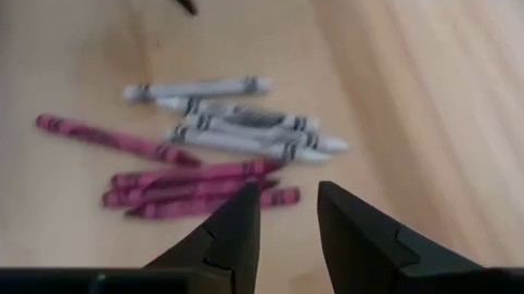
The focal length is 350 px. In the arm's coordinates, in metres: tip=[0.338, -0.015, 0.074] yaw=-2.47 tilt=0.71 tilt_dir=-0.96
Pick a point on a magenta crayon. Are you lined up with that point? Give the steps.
Magenta crayon: pixel (67, 127)
Spot straight below the gripper: (271, 220)
Gap right in the image: about -0.110 m
Gap up in the image: about 0.047 m
Image right, in the arm's axes = (cos(yaw), sin(yaw)) = (cos(-2.47), sin(-2.47)) = (-0.783, -0.622)
Image up, in the arm's axes = (-sin(yaw), cos(yaw)) = (0.622, -0.783)
Move = gap right * image right + gap up * image up = -0.110 * (-0.783, -0.622) + 0.047 * (0.622, -0.783) = (0.115, 0.032) m
Target = tip + move = (0.338, -0.015) + (0.115, 0.032) = (0.453, 0.017) m
Length of the move = sqrt(0.115^2 + 0.032^2) = 0.119 m
Lined up (within 0.02 m)? 0.119 >= 0.02, so no
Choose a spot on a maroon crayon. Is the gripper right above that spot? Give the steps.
Maroon crayon: pixel (257, 167)
Spot straight below the gripper: (271, 220)
Gap right in the image: about -0.008 m
Gap up in the image: about 0.027 m
Image right, in the arm's axes = (cos(yaw), sin(yaw)) = (cos(-2.47), sin(-2.47)) = (-0.783, -0.622)
Image up, in the arm's axes = (-sin(yaw), cos(yaw)) = (0.622, -0.783)
Move = gap right * image right + gap up * image up = -0.008 * (-0.783, -0.622) + 0.027 * (0.622, -0.783) = (0.023, -0.016) m
Target = tip + move = (0.338, -0.015) + (0.023, -0.016) = (0.361, -0.031) m
Length of the move = sqrt(0.023^2 + (-0.016)^2) = 0.028 m
Lined up (within 0.02 m)? 0.028 >= 0.02, so no
